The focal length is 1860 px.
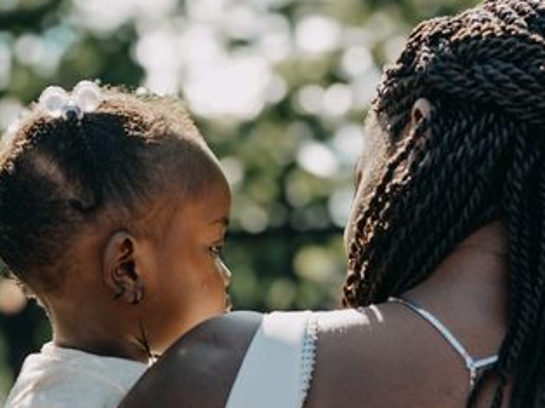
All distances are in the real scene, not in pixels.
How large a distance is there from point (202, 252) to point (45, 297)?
22 cm

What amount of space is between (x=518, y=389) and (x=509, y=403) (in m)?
0.02

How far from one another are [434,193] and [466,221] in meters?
0.05

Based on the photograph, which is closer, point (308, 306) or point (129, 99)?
point (129, 99)

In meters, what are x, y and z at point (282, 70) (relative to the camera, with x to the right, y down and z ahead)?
(0.03, -0.42, 5.85)

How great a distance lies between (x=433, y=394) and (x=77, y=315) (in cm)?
62

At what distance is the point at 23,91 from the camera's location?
5853 mm

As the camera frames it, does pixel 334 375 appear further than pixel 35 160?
No

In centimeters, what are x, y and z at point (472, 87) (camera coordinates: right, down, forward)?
(24, -14, 218)

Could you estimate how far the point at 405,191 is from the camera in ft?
7.19

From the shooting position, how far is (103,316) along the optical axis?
248 centimetres

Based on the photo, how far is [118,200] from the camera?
2.45 metres

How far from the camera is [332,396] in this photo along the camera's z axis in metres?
2.06

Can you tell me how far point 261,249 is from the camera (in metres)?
5.73

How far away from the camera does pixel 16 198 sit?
248 centimetres

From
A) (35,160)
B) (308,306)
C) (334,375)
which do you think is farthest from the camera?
(308,306)

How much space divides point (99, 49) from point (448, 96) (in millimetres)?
3717

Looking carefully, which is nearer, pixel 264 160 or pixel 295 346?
pixel 295 346

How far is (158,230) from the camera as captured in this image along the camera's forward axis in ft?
8.12

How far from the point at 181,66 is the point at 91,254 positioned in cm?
342

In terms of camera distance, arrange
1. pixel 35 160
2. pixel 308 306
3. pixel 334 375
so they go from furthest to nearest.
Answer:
1. pixel 308 306
2. pixel 35 160
3. pixel 334 375

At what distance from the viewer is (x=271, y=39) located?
5.88 m

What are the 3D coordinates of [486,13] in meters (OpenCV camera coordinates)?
(0.26, -0.24, 2.28)
